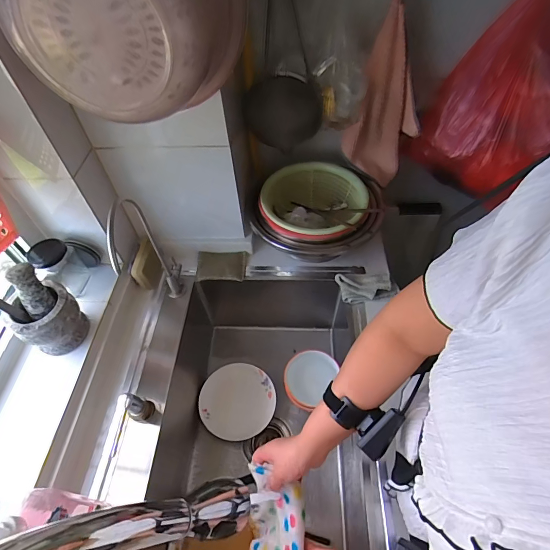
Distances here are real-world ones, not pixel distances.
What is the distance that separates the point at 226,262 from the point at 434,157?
570mm

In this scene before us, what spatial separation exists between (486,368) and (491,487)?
7.9 centimetres

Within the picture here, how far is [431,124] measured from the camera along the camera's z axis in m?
0.80

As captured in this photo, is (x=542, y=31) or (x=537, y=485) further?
(x=542, y=31)

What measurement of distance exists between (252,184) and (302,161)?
138mm

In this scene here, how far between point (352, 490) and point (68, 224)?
774mm

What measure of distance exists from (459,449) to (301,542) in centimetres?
34.9

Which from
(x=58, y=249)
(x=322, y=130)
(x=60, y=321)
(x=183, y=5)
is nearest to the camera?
(x=183, y=5)

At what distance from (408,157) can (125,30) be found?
2.547 ft

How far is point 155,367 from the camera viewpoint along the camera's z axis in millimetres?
862

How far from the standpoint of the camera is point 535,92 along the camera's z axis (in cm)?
68.4

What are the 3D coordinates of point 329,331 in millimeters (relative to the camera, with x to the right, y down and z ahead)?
(148, 155, 961)

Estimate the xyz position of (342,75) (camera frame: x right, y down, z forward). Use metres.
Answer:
(0.134, -0.395, 0.700)

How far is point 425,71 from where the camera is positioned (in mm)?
775

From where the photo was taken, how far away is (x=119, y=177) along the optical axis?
0.72 meters

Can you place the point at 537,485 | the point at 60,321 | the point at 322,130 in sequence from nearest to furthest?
the point at 537,485, the point at 60,321, the point at 322,130

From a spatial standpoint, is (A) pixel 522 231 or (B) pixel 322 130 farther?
(B) pixel 322 130

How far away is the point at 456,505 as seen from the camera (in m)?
0.27

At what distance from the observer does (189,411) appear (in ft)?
2.79

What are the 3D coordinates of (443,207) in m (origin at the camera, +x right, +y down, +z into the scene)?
(0.519, -0.208, 1.086)

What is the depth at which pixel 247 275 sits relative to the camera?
832 millimetres

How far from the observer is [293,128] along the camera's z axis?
32.33 inches

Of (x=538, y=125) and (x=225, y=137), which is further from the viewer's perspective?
(x=538, y=125)
